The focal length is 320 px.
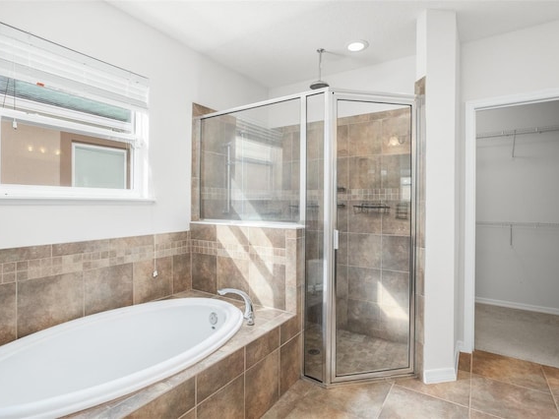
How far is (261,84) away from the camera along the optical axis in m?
3.56

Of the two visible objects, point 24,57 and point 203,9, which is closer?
point 24,57

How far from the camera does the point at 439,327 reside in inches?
85.7

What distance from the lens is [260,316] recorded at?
215cm

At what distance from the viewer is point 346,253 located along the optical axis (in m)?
2.25

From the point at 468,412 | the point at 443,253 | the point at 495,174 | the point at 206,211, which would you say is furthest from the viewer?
the point at 495,174

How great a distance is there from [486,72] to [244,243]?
2.35 meters

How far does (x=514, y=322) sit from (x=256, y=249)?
111 inches

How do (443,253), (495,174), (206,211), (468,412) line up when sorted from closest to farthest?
(468,412)
(443,253)
(206,211)
(495,174)

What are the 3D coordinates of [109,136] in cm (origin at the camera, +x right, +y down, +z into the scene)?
(-120, -52, 228)

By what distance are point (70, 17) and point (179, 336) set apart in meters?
2.18

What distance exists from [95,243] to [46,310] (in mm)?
460

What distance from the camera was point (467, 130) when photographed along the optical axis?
8.29ft

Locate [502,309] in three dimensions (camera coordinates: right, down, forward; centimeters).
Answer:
(255, 114, 355)

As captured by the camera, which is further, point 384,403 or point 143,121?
point 143,121

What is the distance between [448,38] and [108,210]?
103 inches

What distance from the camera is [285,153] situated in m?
2.34

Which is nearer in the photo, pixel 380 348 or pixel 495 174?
pixel 380 348

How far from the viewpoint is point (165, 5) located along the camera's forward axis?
2181mm

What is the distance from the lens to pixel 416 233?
7.34 ft

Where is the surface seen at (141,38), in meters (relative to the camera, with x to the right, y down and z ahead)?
(-1.03, -1.28, 2.40)

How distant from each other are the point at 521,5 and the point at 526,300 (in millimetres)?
3041

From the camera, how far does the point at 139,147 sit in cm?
246
